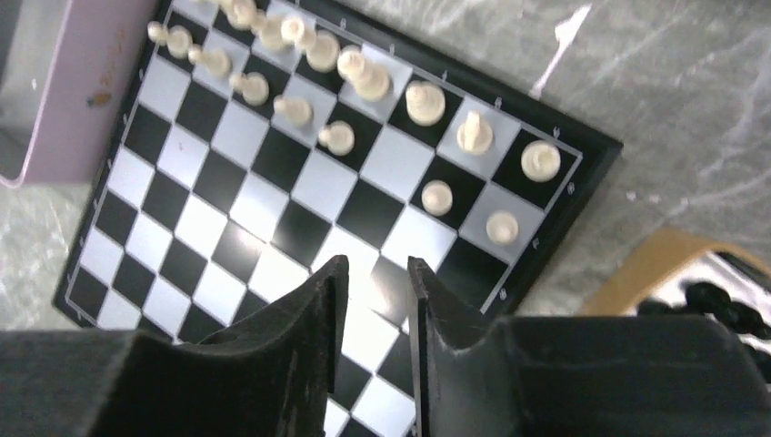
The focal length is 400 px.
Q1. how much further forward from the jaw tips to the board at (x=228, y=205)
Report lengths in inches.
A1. ~3.2 in.

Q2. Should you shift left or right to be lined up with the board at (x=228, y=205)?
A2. Left.

